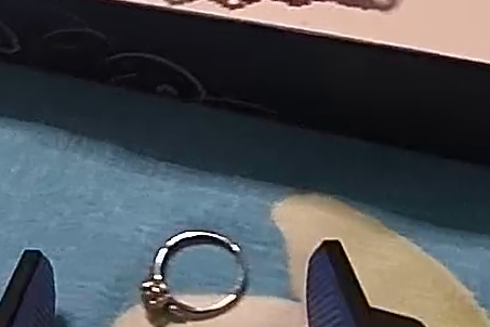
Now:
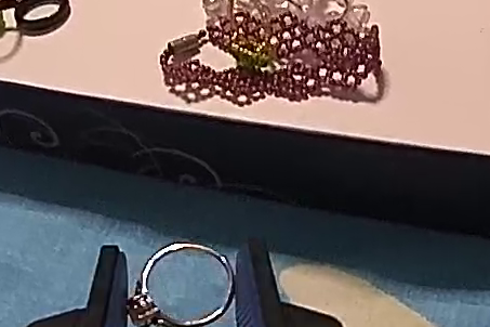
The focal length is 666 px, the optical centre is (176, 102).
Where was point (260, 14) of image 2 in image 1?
out of view
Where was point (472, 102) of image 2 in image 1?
out of view
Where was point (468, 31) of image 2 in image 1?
out of view
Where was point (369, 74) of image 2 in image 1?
out of view
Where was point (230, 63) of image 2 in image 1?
out of view
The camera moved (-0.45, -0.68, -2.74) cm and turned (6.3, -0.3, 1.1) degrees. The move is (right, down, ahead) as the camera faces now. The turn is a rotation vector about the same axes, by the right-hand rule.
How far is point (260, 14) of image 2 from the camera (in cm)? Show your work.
In image 1: out of view, so can't triangulate
Depth ≈ 22.8 cm
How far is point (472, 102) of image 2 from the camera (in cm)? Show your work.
In image 1: out of view, so can't triangulate
Depth ≈ 19.1 cm
